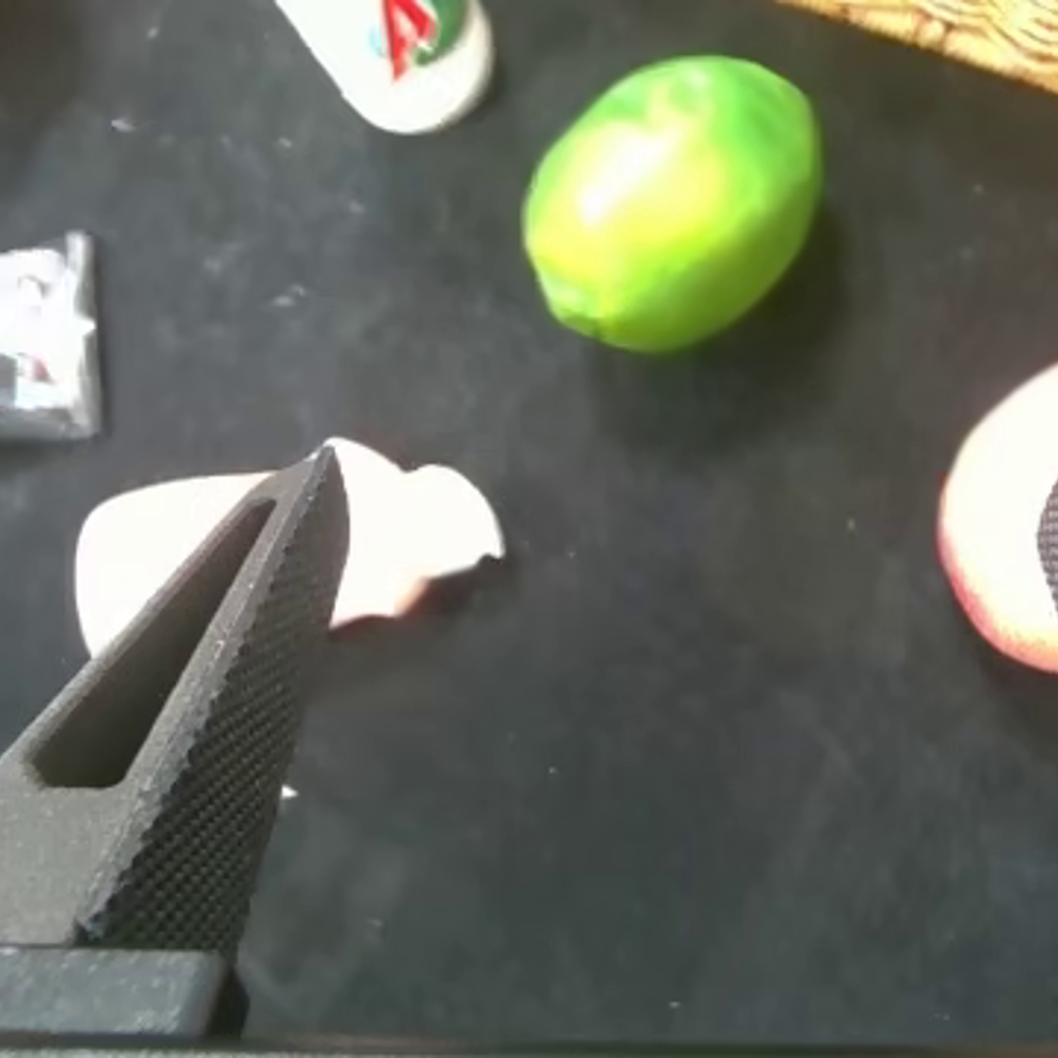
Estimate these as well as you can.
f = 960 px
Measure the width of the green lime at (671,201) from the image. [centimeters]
approx. 8.2cm
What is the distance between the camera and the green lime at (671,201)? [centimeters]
approx. 22.2cm
